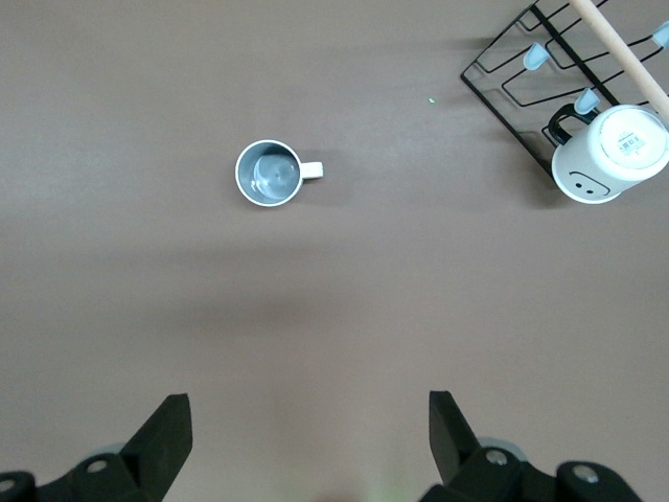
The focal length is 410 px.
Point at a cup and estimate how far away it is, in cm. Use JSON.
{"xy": [614, 154], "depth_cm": 42.6}
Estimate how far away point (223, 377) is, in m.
0.652
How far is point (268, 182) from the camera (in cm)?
59.6
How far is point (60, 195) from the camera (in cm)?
60.5
